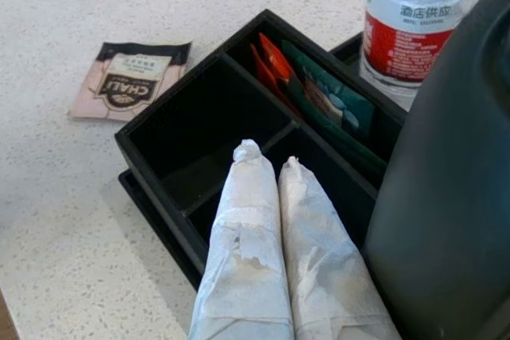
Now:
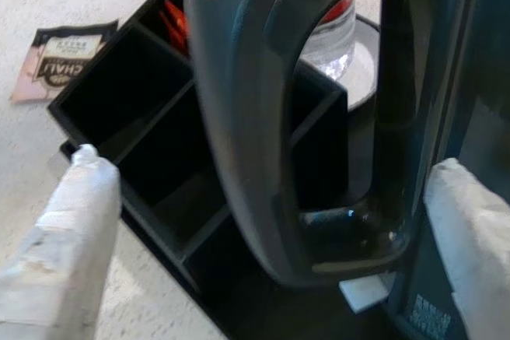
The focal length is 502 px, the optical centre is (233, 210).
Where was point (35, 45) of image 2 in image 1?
[99, 59]
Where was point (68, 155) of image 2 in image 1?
[125, 187]
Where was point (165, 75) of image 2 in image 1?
[245, 113]
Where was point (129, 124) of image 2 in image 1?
[197, 160]
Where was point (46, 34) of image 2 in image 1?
[112, 49]
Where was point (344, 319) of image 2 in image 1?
out of view
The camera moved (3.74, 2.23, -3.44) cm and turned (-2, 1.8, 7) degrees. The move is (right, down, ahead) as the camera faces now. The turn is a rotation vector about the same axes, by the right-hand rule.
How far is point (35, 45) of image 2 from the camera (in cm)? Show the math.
Same point in image 1: (99, 59)
Lens distortion: small
Without the rotation = (99, 59) rotated by (2, -1.8, -7) degrees = (62, 57)
Parallax in x = 62 - 35 = 27 px
Pixels from centre = 62 - 233 = -171 px
Depth = (focal length · move right - pixels from centre · move ahead) / parallax = (502 · 3.74 - (-171) · (-3.44)) / 27 = (1877.48 - 588.24) / 27 = 1289.24 / 27 = 47.7 cm
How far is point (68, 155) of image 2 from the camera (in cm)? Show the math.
Same point in image 1: (125, 187)
Lens distortion: small
Without the rotation = (125, 187) rotated by (2, -1.8, -7) degrees = (105, 184)
Parallax in x = 105 - 68 = 37 px
Pixels from centre = 105 - 233 = -128 px
Depth = (focal length · move right - pixels from centre · move ahead) / parallax = (502 · 3.74 - (-128) · (-3.44)) / 37 = (1877.48 - 440.32) / 37 = 1437.16 / 37 = 38.8 cm
